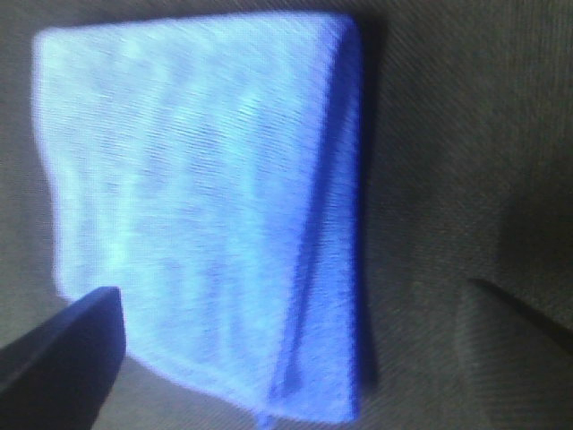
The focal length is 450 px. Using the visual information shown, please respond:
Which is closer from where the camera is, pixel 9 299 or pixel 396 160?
pixel 396 160

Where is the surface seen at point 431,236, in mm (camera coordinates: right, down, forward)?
(48, 12, 147)

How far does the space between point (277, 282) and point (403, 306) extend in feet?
0.146

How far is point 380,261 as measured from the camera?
15.7 centimetres

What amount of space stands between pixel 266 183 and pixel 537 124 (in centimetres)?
8.5

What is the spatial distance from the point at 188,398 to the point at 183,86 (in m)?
0.146

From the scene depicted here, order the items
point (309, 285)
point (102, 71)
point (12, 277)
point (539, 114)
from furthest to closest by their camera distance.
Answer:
point (12, 277) → point (102, 71) → point (309, 285) → point (539, 114)

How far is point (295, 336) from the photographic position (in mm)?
159

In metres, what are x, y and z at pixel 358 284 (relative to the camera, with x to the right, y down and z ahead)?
(0.026, 0.031, 0.163)

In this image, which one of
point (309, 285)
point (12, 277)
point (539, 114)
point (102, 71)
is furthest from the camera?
point (12, 277)

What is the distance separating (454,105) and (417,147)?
0.017m

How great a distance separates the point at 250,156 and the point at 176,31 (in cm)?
5.6

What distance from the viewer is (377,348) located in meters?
0.161

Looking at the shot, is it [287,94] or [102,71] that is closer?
[287,94]

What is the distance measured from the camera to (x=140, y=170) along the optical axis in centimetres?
18.9

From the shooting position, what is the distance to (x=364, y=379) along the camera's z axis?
166 mm

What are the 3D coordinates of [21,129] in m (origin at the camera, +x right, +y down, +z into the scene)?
(-0.153, -0.041, 0.261)

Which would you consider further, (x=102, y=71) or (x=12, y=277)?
(x=12, y=277)

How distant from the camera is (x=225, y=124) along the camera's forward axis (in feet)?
0.533

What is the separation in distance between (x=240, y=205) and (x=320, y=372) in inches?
2.56

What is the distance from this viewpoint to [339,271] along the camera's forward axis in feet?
0.501

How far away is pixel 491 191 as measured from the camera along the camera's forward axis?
137mm

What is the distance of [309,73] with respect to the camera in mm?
143
